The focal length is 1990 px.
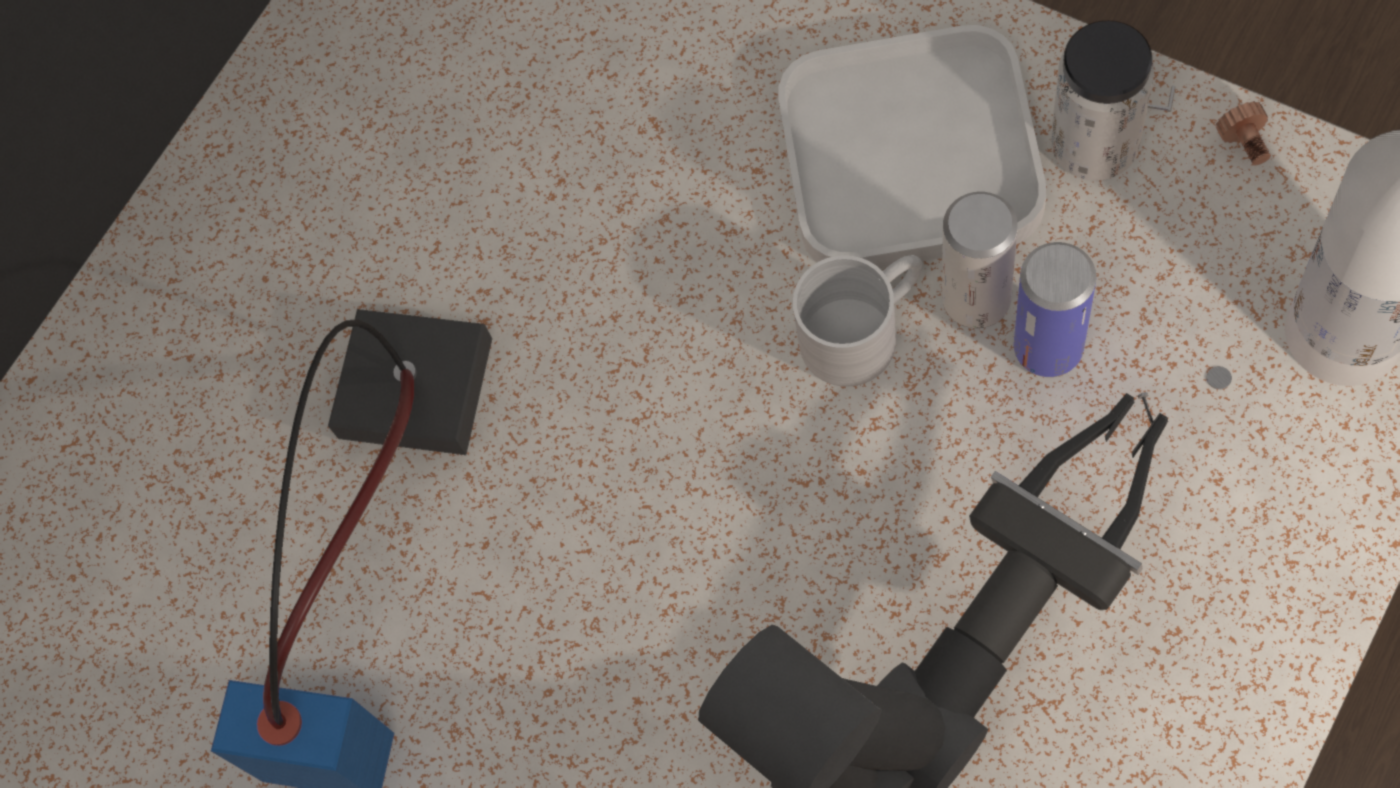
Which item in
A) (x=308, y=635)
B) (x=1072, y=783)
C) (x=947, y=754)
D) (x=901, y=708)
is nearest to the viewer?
(x=901, y=708)

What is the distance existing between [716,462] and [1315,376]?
0.453 m

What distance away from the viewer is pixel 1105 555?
4.349 ft

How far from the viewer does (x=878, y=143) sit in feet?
5.239

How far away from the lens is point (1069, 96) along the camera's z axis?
4.817ft

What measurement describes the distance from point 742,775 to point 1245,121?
632mm

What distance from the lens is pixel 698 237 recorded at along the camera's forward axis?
1.587 m

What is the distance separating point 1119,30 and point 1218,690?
484 mm

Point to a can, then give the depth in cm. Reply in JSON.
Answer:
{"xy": [1053, 308], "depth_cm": 139.0}

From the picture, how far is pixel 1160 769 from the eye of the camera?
54.93 inches

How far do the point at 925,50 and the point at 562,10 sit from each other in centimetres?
30.9

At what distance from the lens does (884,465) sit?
59.05 inches

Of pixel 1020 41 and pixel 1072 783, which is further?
pixel 1020 41

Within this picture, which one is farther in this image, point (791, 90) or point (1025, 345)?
point (791, 90)

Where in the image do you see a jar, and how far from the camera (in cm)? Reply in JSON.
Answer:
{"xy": [1101, 100], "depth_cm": 145.2}

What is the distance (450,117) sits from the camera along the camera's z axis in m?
1.653

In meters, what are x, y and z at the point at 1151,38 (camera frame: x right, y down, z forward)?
(0.537, -0.423, 2.366)

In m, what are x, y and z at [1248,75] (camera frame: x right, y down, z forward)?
(0.644, -0.374, 2.334)

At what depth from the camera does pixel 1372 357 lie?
1431 mm
